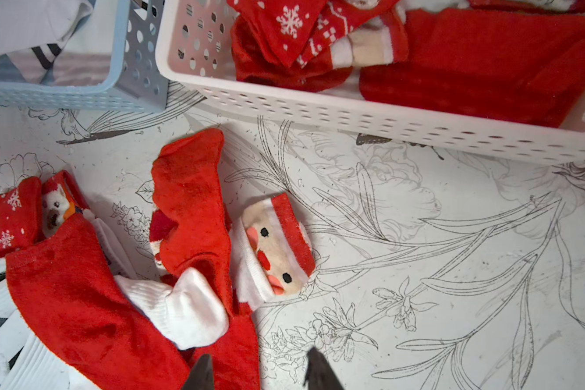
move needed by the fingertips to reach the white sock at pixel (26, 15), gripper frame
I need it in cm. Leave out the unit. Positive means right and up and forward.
-26.5, 11.5, 31.9
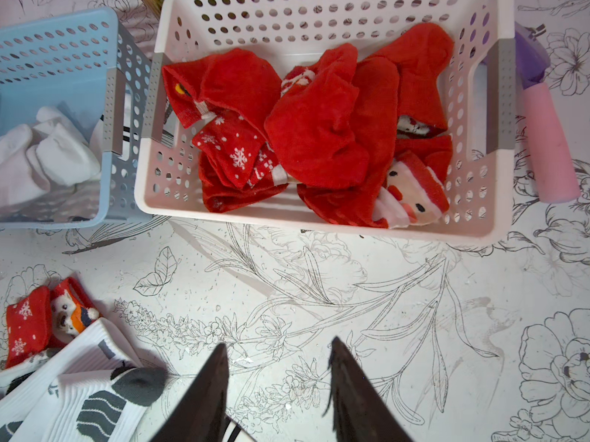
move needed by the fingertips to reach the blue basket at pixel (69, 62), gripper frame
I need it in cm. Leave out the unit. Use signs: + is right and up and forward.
-27.4, 11.0, 30.7
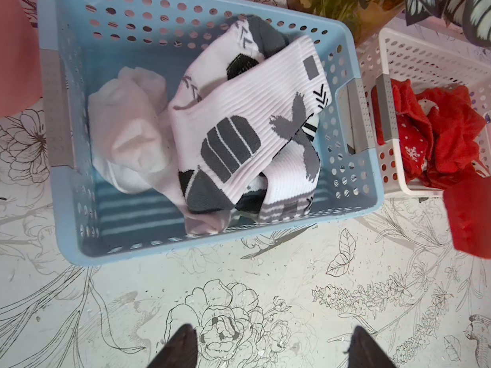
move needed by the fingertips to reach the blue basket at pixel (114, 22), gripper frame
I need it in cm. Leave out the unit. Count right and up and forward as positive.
-14.9, 10.7, 22.6
